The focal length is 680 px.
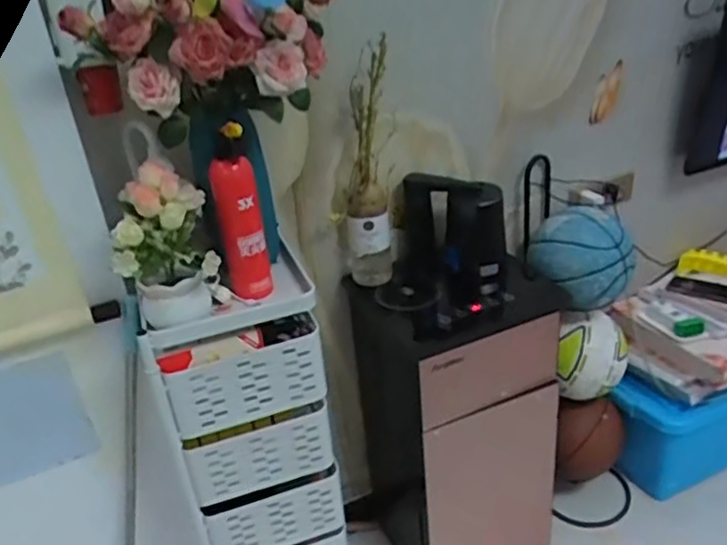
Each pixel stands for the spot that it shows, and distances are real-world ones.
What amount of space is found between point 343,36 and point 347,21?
55 mm

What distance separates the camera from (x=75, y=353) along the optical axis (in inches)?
45.61

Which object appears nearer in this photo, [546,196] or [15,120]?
[15,120]

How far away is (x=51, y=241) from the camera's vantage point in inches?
42.01

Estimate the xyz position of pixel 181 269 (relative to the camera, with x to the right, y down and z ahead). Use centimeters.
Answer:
(-28.2, -0.5, 104.7)

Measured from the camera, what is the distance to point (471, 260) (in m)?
1.51

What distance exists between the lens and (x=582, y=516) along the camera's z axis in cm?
183.0

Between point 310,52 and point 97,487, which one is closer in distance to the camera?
point 310,52

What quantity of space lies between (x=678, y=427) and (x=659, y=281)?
42.4cm

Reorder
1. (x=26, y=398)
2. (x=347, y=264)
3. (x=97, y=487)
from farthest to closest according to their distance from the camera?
1. (x=347, y=264)
2. (x=97, y=487)
3. (x=26, y=398)

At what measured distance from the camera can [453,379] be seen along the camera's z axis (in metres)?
1.34

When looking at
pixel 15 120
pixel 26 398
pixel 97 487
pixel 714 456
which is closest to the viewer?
pixel 15 120

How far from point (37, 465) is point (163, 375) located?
35.2cm

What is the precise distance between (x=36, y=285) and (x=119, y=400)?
0.907 feet

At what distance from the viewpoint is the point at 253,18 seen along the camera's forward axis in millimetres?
982

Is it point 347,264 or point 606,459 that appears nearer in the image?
point 347,264

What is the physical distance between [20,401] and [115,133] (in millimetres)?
484

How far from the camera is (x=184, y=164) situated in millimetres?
1184

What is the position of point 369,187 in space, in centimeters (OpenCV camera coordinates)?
(1.2, -18.1, 143.8)

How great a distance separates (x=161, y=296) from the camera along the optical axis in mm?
1036

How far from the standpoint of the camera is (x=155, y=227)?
1.01 metres

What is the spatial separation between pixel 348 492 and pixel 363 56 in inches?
43.60

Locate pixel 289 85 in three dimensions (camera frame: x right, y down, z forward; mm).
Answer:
(-108, -275, 999)
